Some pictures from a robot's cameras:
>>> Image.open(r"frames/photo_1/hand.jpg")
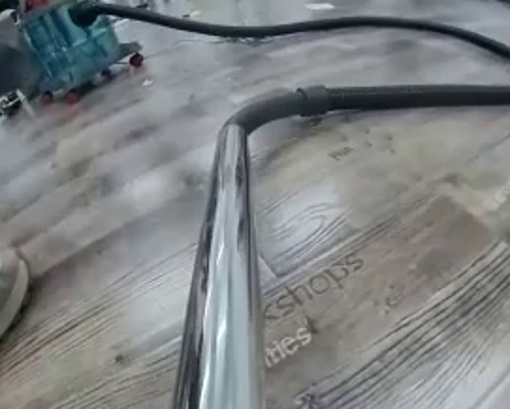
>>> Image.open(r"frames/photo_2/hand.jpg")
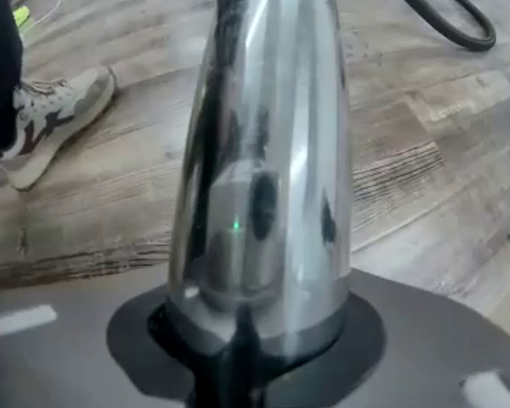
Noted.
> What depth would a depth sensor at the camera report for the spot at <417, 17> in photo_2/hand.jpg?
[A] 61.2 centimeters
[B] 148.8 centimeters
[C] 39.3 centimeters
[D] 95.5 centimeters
C
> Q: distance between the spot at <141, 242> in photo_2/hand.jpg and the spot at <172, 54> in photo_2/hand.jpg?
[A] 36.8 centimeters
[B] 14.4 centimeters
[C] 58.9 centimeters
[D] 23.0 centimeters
A
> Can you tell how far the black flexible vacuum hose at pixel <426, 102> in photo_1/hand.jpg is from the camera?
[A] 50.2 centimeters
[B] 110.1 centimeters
A
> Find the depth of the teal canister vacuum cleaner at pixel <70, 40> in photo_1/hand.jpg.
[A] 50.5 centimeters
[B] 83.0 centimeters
B
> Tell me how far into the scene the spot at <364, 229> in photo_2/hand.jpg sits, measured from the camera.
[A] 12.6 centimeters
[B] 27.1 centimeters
B
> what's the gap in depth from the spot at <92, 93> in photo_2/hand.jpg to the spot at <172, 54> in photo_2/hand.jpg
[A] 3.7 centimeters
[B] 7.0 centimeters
B
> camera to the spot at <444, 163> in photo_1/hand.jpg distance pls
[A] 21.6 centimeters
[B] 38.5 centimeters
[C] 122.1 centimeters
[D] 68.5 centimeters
B
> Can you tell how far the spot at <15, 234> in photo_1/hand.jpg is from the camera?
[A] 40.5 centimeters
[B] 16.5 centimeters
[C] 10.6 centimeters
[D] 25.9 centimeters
A
